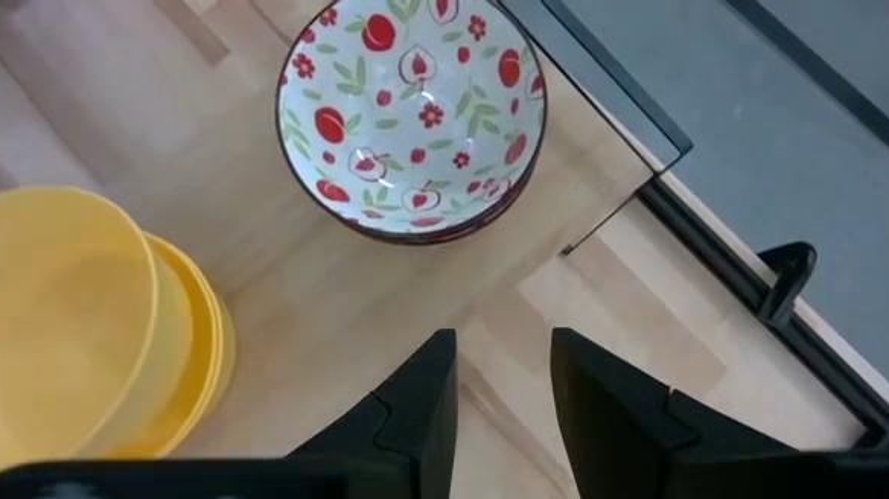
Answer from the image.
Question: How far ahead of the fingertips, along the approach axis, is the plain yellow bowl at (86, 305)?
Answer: 12.5cm forward.

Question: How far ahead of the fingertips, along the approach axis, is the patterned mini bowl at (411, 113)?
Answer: 18.0cm forward.

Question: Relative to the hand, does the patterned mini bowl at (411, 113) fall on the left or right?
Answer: I'm going with left.

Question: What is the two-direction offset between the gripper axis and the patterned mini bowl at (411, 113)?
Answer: Go 4.1cm left and 4.2cm up.

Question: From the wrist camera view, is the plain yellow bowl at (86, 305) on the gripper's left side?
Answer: yes

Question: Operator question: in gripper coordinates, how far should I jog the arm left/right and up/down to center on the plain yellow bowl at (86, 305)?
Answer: It's 20.0cm left and 4.5cm down.

